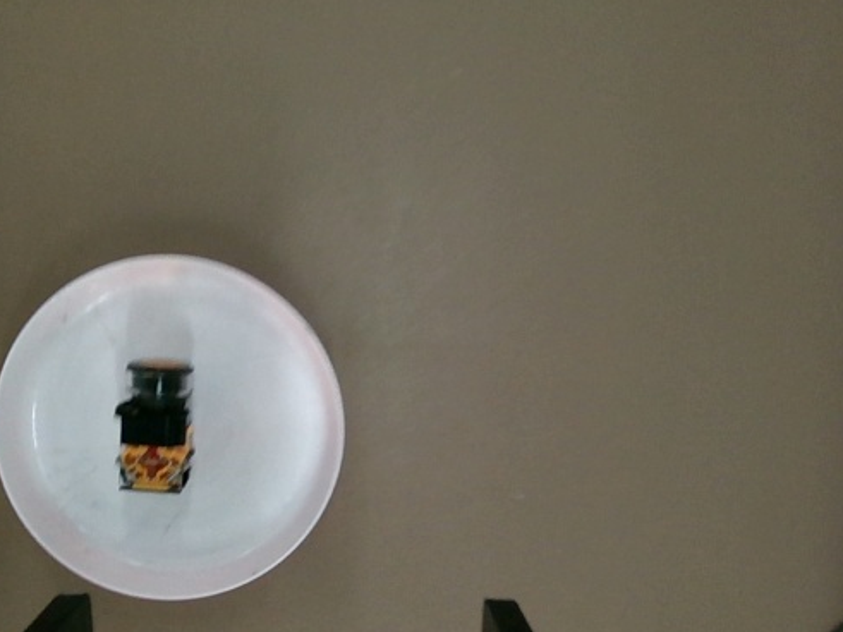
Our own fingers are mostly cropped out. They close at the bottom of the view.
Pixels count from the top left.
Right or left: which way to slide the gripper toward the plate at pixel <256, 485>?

left

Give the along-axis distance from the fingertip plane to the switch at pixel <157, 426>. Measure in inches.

approximately 7.1 in

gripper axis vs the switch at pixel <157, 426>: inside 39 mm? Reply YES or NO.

NO

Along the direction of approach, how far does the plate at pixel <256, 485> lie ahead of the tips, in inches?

approximately 7.9 in

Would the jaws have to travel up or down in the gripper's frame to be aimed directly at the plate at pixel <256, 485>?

down

